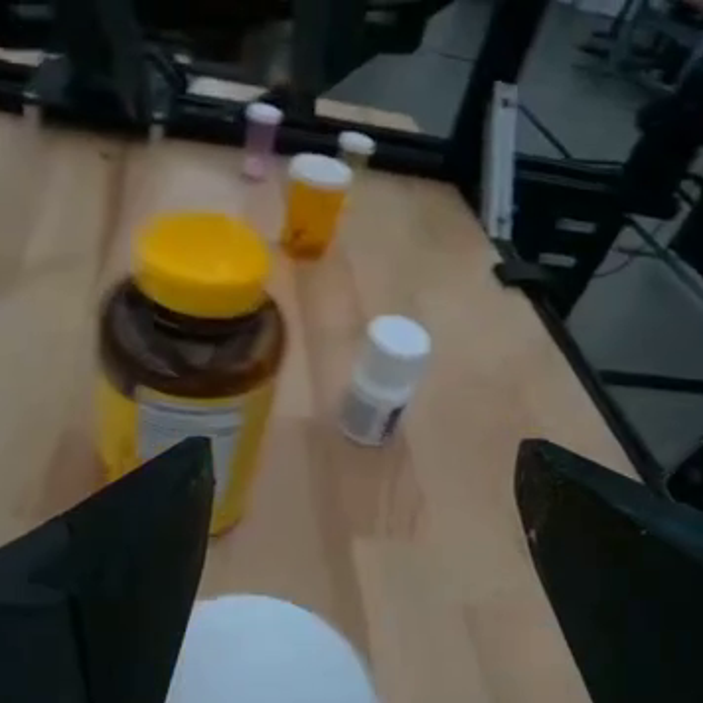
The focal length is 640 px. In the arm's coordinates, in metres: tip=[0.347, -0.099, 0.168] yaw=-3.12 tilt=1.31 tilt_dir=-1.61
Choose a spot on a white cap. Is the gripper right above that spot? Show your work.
White cap: at (271, 654)
Going straight down, the gripper lands at: (314, 624)
Gap right in the image ~ -0.009 m
Gap up in the image ~ -0.007 m
Image right, in the arm's axes = (cos(yaw), sin(yaw)) = (cos(-3.12), sin(-3.12)) = (-1.000, -0.022)
Image up, in the arm's axes = (-sin(yaw), cos(yaw)) = (0.022, -1.000)
Move = gap right * image right + gap up * image up = -0.009 * (-1.000, -0.022) + (-0.007) * (0.022, -1.000) = (0.009, 0.007) m
New position = tip + move = (0.347, -0.099) + (0.009, 0.007) = (0.356, -0.092) m
Length of the move = sqrt(0.009**2 + 0.007**2) = 0.011 m
Lined up (within 0.02 m)? 0.011 < 0.02, so yes
